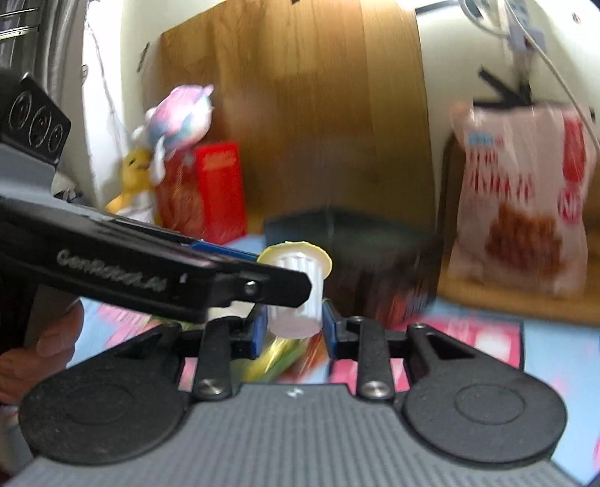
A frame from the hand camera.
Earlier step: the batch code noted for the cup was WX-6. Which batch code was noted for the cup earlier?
WX-6

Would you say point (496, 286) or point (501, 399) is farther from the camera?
point (496, 286)

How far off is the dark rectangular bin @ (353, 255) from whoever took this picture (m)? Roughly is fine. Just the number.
0.24

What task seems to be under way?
Handling a small lidded cup with two grippers

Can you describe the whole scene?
Two black grippers meet around a small white cup with a yellowish lid, and a person's hand is visible at the left edge. Behind them is a table with a blue and pink covering, a dark container, a red box and some plush-looking items. A wooden board leans against the wall, and a pink and white snack bag stands on the right.

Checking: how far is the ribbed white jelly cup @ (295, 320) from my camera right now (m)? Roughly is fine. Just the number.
0.13

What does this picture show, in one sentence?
A black gripper holds a small ribbed white cup with a yellowish lid above a colorful table, while a second hand-held gripper reaches in from the left.

